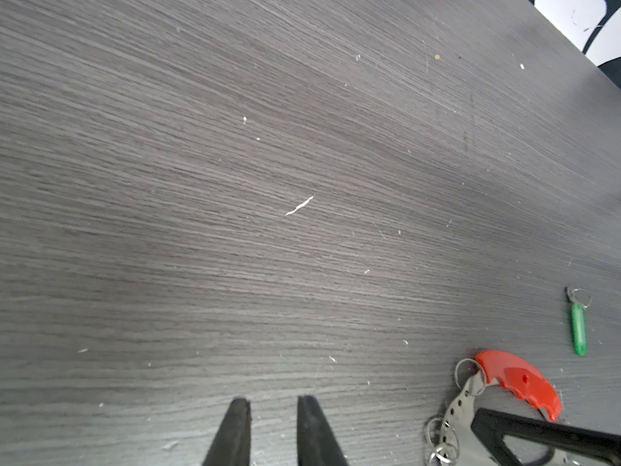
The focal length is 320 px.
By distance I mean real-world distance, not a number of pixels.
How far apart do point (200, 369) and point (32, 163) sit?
0.11m

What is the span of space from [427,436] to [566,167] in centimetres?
36.1

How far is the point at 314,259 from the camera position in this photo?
0.19 metres

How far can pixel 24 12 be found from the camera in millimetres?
121

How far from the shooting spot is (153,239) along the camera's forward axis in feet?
0.45

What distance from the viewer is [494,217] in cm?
30.9

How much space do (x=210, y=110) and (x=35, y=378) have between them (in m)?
0.14

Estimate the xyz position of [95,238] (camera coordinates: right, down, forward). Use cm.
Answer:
(-9.2, 0.2, 12.3)

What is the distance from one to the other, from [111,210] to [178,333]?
60mm

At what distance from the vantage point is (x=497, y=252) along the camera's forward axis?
302mm

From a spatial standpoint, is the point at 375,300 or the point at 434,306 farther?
the point at 434,306

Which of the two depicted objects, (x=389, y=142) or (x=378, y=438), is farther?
(x=389, y=142)

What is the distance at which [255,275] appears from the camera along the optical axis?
0.16 meters

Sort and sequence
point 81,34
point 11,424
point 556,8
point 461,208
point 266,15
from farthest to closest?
point 556,8, point 461,208, point 266,15, point 81,34, point 11,424

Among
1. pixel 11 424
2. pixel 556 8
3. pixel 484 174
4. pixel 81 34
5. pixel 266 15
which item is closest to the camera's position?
pixel 11 424

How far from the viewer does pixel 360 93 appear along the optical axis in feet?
0.77

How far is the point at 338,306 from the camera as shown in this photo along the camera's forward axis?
19.3 centimetres

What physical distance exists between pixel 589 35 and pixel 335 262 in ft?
1.98

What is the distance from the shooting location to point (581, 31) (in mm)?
532

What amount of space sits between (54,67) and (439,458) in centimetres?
30.0

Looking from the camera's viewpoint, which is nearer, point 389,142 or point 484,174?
point 389,142

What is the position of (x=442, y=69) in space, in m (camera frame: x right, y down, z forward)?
(0.116, -0.137, 0.304)

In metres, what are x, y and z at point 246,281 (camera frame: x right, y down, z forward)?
(-0.034, 0.023, 0.161)
